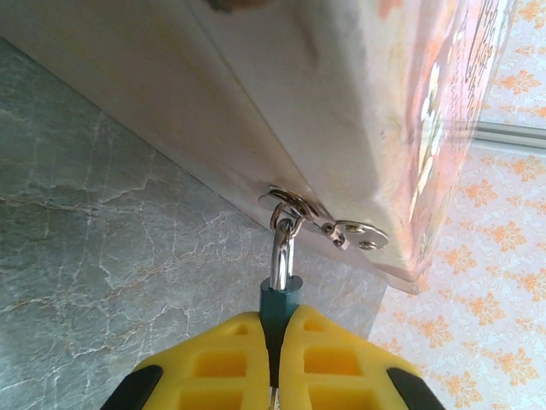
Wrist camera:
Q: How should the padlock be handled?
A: Grip its body gently, without yanking the latch
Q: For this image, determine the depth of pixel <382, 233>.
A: 8.2 centimetres
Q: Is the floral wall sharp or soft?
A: Rather soft
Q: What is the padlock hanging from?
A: The metal latch on the box
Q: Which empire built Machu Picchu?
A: The Inca Empire built Machu Picchu.
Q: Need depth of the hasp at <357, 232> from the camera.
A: 8.3 centimetres
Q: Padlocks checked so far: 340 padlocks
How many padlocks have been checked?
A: So far, 340 padlocks have been checked.
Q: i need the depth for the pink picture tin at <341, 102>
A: 4.4 centimetres
